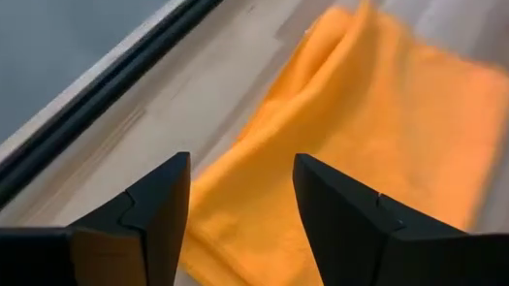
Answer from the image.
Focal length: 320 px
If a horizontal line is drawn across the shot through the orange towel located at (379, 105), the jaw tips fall below it.
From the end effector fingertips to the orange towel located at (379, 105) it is 23.4 centimetres.
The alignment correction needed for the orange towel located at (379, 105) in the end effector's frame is 14.0 centimetres to the right and 3.7 centimetres down.
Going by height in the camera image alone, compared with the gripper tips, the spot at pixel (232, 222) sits lower.
